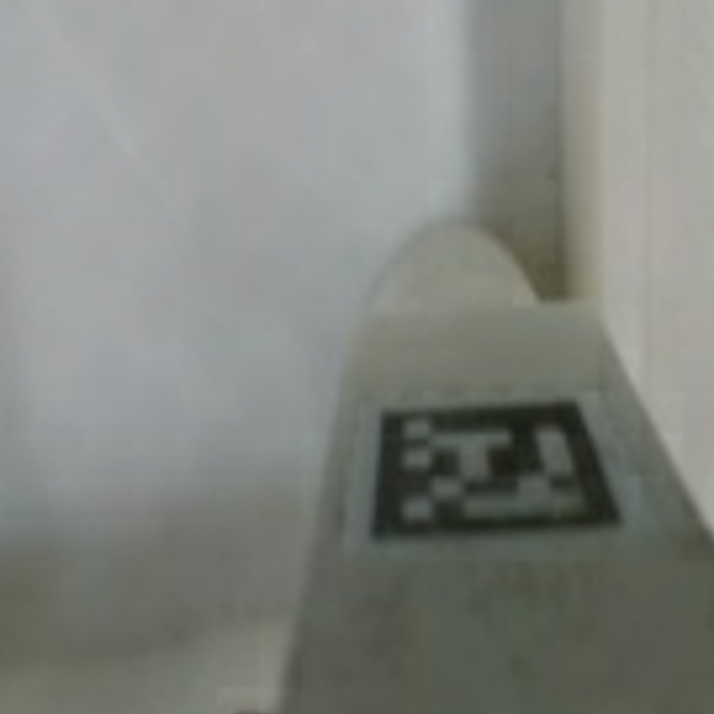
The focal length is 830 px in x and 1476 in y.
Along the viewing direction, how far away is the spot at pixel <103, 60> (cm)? 14
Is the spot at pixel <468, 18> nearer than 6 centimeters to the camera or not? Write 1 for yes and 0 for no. 0
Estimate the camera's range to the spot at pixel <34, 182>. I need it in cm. 14
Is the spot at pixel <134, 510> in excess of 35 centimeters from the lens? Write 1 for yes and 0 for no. 0
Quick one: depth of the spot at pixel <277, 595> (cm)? 15
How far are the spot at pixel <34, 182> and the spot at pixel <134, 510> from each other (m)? 0.03
